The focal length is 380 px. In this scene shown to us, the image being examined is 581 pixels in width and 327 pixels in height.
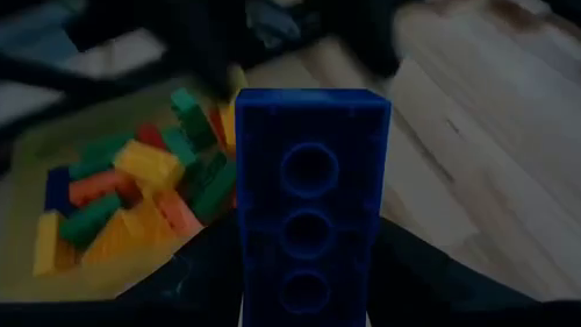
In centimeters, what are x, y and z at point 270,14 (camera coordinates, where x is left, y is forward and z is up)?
(2.8, 49.3, 19.5)

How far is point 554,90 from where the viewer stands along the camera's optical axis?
404 mm

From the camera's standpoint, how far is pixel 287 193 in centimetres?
8.1

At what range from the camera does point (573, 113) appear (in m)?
0.385

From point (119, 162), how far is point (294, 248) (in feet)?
1.066

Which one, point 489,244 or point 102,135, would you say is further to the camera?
point 102,135

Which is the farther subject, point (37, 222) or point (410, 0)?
point (410, 0)

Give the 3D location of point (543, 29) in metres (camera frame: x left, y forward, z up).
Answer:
(-0.295, 0.456, 0.157)

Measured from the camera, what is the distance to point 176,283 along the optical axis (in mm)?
63

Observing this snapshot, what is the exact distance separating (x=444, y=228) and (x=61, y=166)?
0.395 m

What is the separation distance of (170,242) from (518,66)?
1.349 feet

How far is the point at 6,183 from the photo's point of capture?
1.438ft

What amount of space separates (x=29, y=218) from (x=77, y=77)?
160 millimetres

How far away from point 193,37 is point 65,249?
328 millimetres

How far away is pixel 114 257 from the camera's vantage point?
328 millimetres

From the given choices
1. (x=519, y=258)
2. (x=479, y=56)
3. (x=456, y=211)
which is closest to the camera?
(x=519, y=258)

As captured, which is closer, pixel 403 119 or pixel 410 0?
pixel 403 119

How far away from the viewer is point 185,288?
0.062 m

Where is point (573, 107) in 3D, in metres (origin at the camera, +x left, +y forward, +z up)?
(-0.280, 0.389, 0.056)

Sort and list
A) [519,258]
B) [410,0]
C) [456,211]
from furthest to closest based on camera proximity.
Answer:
[410,0]
[456,211]
[519,258]

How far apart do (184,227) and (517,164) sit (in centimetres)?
31.2

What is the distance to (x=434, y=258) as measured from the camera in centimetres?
7.6

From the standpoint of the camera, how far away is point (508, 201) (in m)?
0.343
